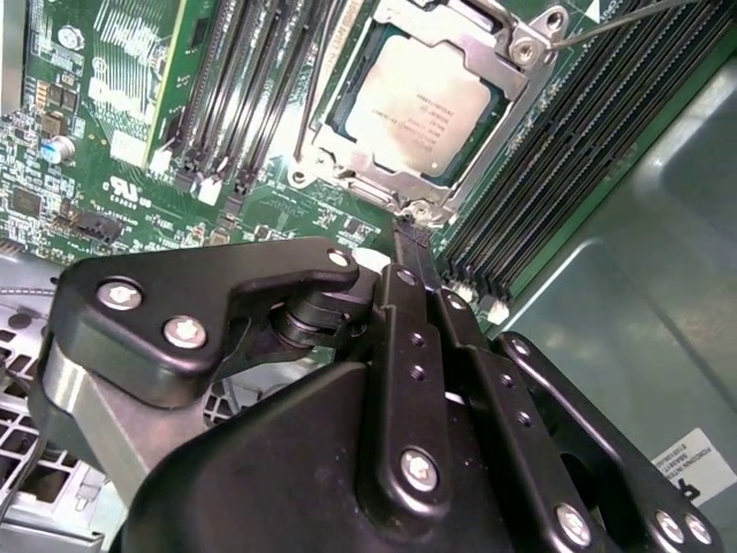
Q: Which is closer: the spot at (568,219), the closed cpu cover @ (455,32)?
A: closed cpu cover @ (455,32)
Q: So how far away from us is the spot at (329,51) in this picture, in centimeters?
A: 16.1
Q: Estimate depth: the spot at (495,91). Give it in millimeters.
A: 165
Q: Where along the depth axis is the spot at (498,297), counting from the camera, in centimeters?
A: 20.6
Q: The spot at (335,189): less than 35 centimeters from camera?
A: yes
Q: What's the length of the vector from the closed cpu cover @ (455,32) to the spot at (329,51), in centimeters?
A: 4.4
